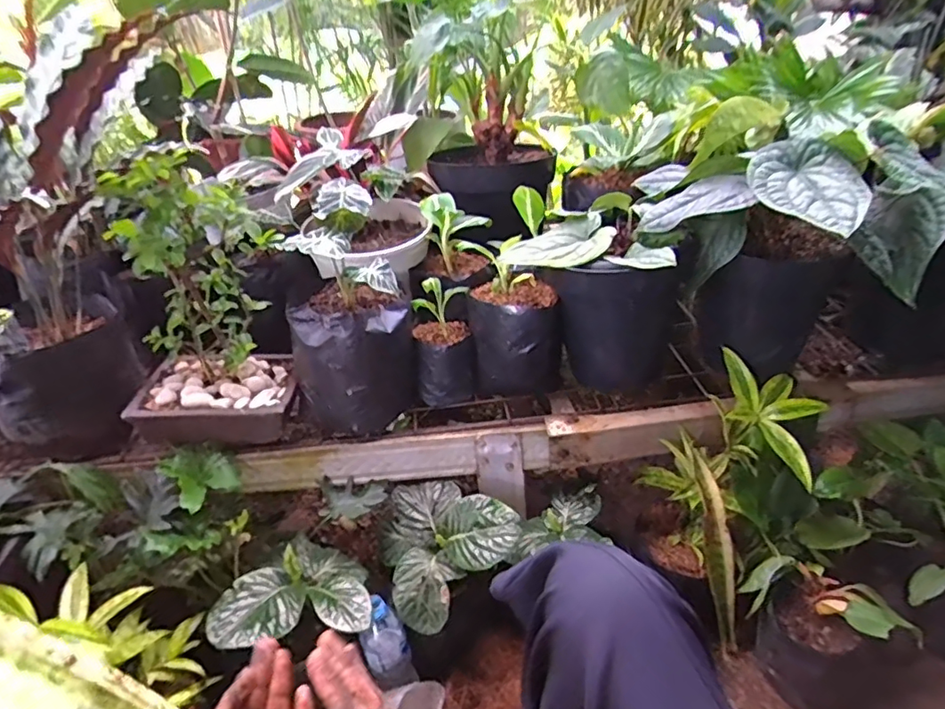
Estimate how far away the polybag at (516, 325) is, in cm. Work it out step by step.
Edge pixels: (503, 242), (525, 395)
Actual span: about 25.8 cm
Span in pixels = sqrt((525 - 503)^2 + (395 - 242)^2) = 155 px
Focal length: about 560 px
Distance from the camera = focal length * actual span / span in pixels = 560 * 25.8 / 155 = 93.2 cm
